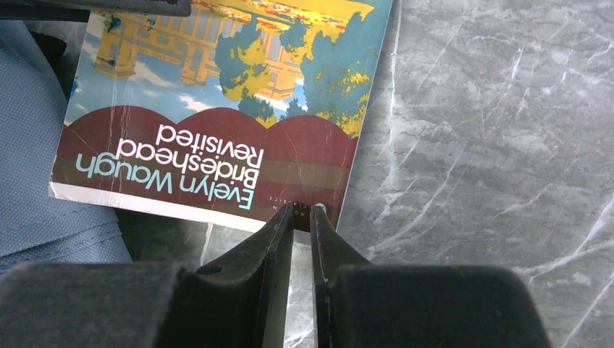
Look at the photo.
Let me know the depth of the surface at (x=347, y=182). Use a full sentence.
In camera coordinates, the surface at (x=347, y=182) has a depth of 0.155 m.
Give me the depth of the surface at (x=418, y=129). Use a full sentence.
The picture puts the surface at (x=418, y=129) at a depth of 0.172 m.
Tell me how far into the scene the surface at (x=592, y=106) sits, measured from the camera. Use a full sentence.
Relative to the camera, the surface at (x=592, y=106) sits at a depth of 0.163 m.
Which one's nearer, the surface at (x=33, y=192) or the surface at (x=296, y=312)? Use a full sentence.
Of the surface at (x=33, y=192) and the surface at (x=296, y=312), the one in front from the camera's view is the surface at (x=33, y=192).
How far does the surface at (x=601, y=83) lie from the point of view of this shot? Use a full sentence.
In this image, the depth of the surface at (x=601, y=83) is roughly 0.163 m.
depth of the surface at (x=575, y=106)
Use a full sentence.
Relative to the camera, the surface at (x=575, y=106) sits at a depth of 0.164 m.
